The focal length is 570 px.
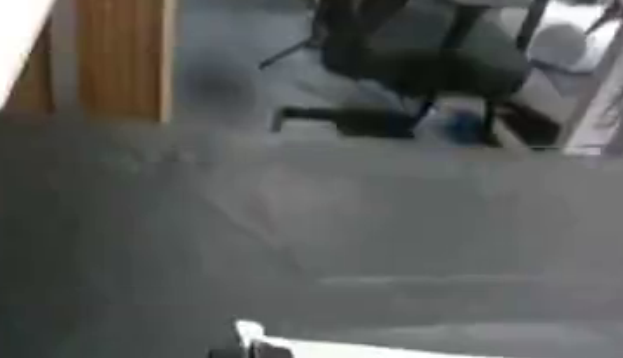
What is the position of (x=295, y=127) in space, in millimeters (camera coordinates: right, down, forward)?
(-64, -183, 2108)

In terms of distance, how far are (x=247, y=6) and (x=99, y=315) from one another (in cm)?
287.7

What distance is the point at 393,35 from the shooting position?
4.886 ft

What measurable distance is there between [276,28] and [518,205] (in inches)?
99.61

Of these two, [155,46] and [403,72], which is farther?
[403,72]

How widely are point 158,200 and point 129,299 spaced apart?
0.264ft

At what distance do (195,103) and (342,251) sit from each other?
6.141ft

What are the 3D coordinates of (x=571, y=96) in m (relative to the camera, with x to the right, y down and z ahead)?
(1.047, -0.330, 2.556)

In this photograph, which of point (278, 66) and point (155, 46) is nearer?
point (155, 46)

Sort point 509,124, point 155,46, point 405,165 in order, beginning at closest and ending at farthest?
point 405,165
point 155,46
point 509,124

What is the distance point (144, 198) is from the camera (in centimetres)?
34.1

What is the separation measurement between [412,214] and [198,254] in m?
0.144

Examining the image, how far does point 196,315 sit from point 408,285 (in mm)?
121

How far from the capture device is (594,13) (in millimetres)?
2813

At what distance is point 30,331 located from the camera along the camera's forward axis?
0.248 meters

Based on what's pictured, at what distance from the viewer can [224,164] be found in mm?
384

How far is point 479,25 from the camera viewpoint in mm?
1579

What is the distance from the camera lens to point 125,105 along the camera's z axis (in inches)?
37.96

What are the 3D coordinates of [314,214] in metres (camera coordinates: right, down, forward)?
(0.001, 0.022, 0.361)

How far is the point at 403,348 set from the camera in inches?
11.41

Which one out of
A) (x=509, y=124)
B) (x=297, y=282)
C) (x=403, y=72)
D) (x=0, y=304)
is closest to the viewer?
(x=0, y=304)

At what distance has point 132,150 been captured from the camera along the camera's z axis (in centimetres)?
37.8

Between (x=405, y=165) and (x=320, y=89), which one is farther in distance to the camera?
(x=320, y=89)
